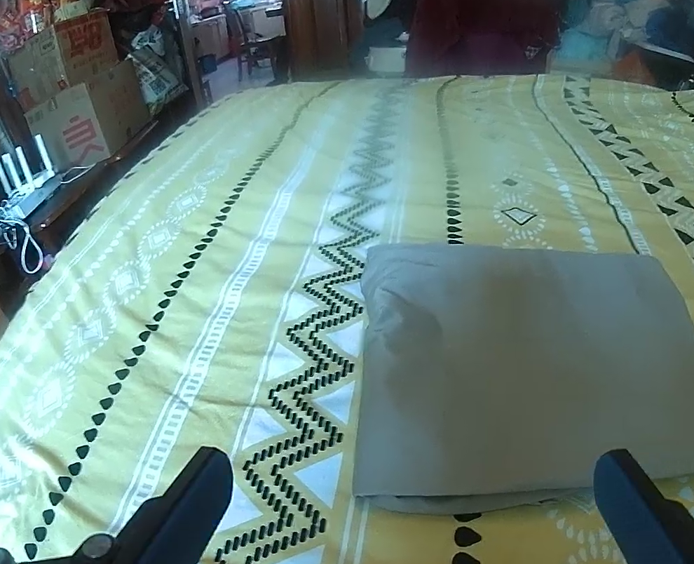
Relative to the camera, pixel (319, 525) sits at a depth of 26.3cm.
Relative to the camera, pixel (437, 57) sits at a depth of 143.7cm.
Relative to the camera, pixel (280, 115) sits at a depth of 101.1cm.
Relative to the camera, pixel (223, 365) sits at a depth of 40.2cm.
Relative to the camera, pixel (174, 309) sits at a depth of 48.0cm.
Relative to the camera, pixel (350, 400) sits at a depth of 35.3cm.
